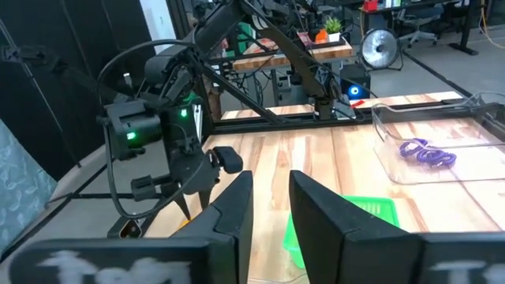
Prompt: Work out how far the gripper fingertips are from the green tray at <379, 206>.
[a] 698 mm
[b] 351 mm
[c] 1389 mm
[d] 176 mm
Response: b

